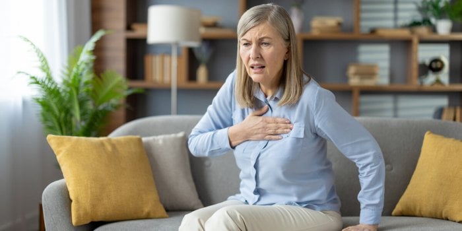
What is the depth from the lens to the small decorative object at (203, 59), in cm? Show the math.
Edge pixels: (202, 41), (207, 82)
Actual span across the line of sight ≈ 36.6 cm
Span in the image = √((207 − 202)² + (82 − 41)²) = 41 px
Focal length ≈ 640 px
Depth = focal length × actual span / span in the image = 640 × 36.6 / 41 = 571.3 cm
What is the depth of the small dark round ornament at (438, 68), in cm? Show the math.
Edge pixels: (438, 56), (438, 85)
Actual span across the line of sight ≈ 25.7 cm
Span in the image = 85 − 56 = 29 px
Depth = focal length × actual span / span in the image = 640 × 25.7 / 29 = 567.2 cm
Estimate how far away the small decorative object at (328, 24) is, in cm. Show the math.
Edge pixels: (310, 25), (341, 25)
Actual span across the line of sight ≈ 27.2 cm
Span in the image = 341 − 310 = 31 px
Depth = focal length × actual span / span in the image = 640 × 27.2 / 31 = 561.5 cm
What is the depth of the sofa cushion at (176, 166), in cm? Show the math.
Edge pixels: (163, 134), (182, 210)
Actual span across the line of sight ≈ 35.8 cm
Span in the image = √((182 − 163)² + (210 − 134)²) = 78 px
Depth = focal length × actual span / span in the image = 640 × 35.8 / 78 = 293.7 cm
